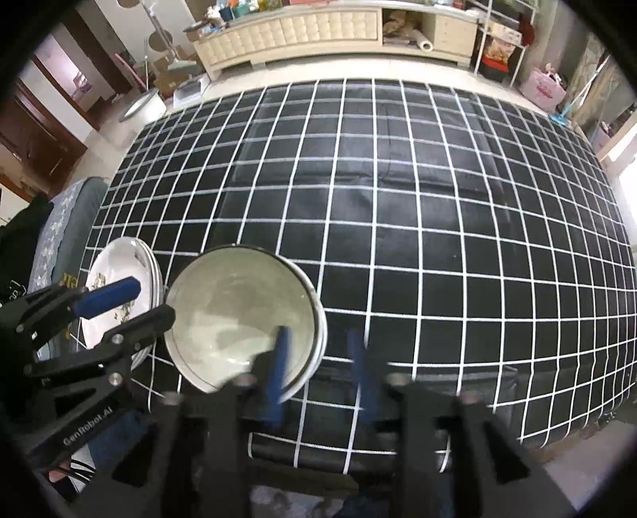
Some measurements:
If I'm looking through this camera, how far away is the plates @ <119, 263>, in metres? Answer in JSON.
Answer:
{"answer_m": 0.264}
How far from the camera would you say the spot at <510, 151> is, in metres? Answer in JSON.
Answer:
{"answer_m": 0.255}
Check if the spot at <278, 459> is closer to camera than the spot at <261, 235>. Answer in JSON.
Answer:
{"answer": true}
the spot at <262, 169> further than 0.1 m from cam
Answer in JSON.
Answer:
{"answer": true}
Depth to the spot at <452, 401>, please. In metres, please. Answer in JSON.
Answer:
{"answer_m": 0.068}
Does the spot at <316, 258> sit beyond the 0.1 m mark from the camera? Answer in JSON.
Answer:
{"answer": true}
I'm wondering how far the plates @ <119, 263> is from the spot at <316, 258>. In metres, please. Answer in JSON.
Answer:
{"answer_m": 0.289}
